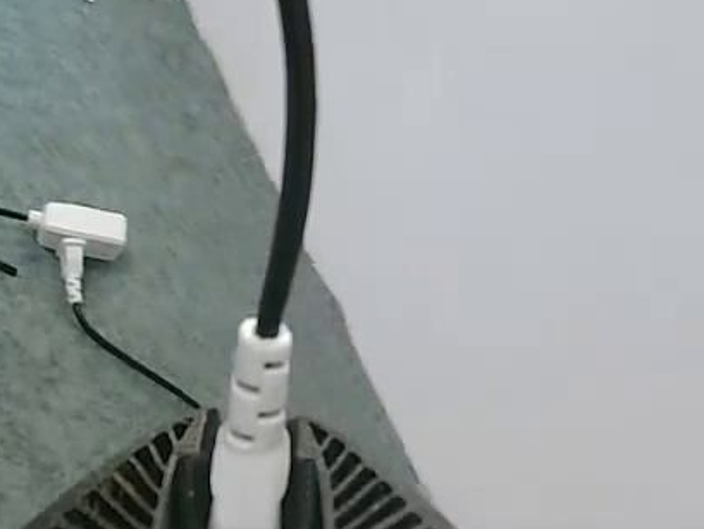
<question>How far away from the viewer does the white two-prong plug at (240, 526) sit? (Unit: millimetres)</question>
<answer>118</answer>
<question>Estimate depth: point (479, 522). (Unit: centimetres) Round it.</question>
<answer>53</answer>
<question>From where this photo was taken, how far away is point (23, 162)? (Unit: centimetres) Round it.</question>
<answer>49</answer>
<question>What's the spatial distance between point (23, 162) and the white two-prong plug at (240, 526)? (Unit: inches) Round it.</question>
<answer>17</answer>
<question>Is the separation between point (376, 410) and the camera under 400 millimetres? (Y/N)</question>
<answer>N</answer>
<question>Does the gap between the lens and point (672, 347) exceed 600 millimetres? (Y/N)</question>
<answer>N</answer>
